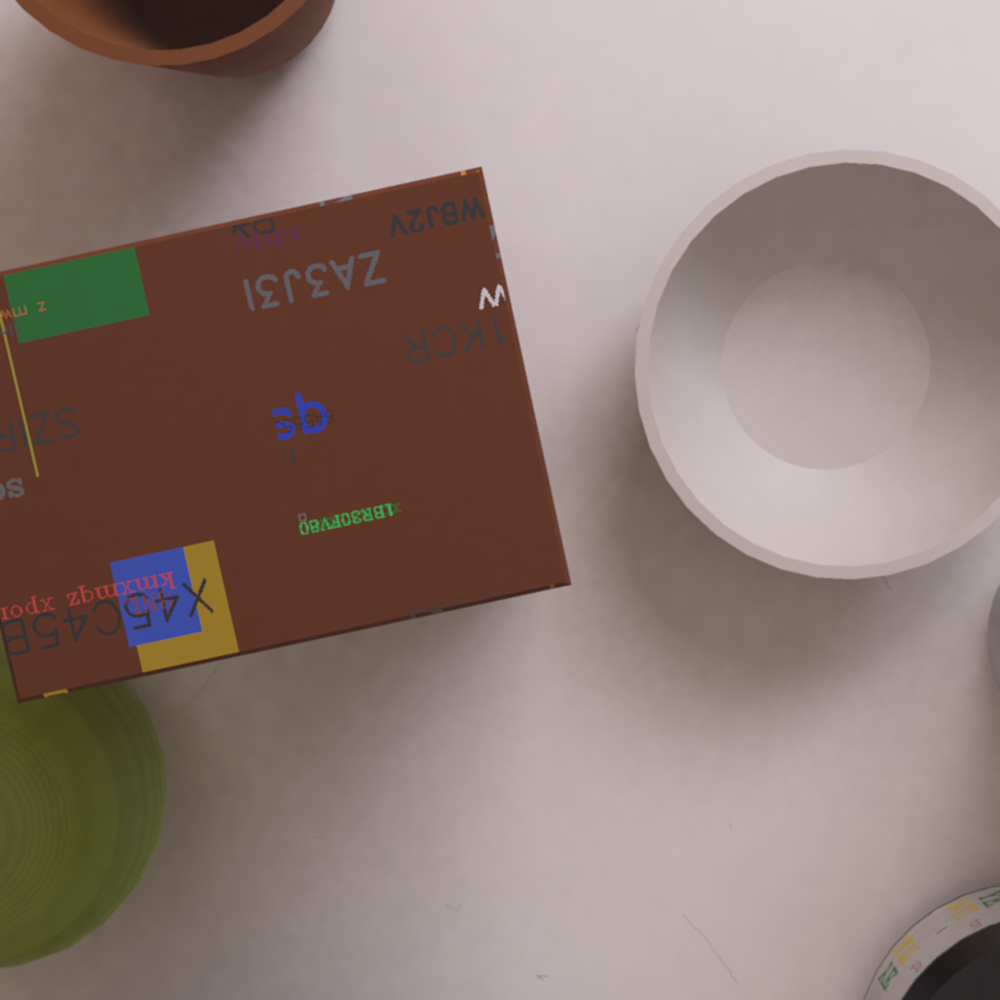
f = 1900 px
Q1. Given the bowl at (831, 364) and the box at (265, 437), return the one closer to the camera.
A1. box

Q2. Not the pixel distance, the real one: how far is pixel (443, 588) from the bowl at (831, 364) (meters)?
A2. 0.195

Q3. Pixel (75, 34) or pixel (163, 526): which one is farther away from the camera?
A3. pixel (75, 34)

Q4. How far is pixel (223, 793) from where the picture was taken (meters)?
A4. 0.483

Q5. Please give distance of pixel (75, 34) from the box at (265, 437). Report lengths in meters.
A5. 0.118

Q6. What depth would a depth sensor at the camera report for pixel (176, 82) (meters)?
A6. 0.470

